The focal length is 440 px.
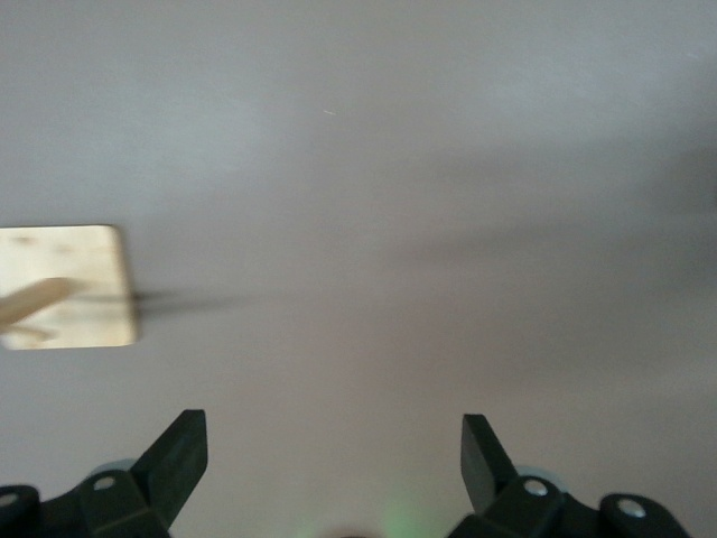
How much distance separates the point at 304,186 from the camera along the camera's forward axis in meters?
0.533

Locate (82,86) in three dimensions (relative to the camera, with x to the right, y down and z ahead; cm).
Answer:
(-32.0, -21.4, 49.2)

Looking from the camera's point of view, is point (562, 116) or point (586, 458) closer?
point (562, 116)

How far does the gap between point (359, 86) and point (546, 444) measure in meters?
0.572

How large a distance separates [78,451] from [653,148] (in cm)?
88.2

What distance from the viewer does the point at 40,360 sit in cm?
58.4

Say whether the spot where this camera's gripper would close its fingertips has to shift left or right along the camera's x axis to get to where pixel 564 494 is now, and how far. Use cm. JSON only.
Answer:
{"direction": "right", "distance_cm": 5.8}

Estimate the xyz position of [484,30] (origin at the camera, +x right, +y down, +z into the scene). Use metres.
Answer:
(0.140, -0.277, 0.491)

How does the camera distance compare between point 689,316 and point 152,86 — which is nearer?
point 152,86

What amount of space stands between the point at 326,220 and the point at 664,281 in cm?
46.5

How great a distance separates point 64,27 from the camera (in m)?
0.475

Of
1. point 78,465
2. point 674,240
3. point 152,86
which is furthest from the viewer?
point 78,465

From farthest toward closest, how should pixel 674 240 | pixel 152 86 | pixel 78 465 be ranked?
pixel 78 465 → pixel 674 240 → pixel 152 86

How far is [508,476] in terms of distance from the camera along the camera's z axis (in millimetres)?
114

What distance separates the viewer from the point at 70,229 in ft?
1.736

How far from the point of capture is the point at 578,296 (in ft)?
1.925

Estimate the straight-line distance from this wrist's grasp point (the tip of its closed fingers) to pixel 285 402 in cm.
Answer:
47.8

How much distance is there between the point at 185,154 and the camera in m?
0.517

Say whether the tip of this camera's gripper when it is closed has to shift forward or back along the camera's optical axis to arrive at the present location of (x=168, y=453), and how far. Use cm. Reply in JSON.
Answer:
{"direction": "back", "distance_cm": 4.2}

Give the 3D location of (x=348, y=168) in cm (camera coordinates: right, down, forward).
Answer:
(-1.6, -12.8, 52.9)

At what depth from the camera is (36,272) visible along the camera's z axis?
1.784 feet

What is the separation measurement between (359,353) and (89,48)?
1.591 ft

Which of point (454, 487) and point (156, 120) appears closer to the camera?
point (156, 120)

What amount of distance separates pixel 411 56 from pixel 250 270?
0.324 meters

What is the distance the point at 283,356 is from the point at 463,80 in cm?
41.8

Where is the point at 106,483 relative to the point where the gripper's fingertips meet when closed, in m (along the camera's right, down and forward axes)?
(-0.051, -0.011, -0.060)

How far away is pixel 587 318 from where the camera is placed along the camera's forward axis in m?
0.596
